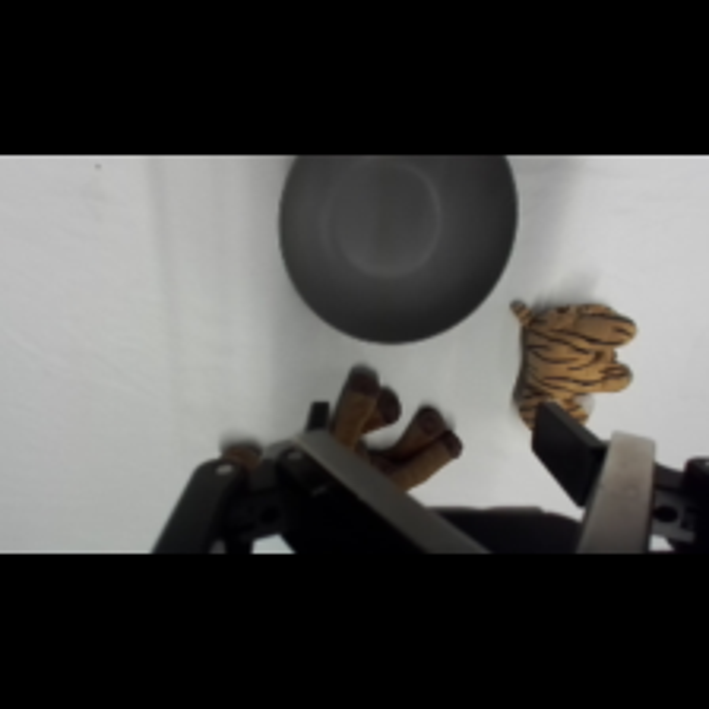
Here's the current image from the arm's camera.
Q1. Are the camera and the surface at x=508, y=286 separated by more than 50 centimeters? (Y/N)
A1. N

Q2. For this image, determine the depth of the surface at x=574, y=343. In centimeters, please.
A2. 34.6 centimeters

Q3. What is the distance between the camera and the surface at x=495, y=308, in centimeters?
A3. 37.3 centimeters

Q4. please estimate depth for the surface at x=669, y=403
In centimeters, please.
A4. 43.2 centimeters

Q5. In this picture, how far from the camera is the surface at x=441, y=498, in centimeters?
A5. 46.2 centimeters

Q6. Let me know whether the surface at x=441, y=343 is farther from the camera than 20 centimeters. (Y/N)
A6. Y

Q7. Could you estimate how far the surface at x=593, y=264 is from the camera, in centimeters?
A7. 36.4 centimeters

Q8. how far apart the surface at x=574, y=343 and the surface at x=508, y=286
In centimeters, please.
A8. 7.9 centimeters

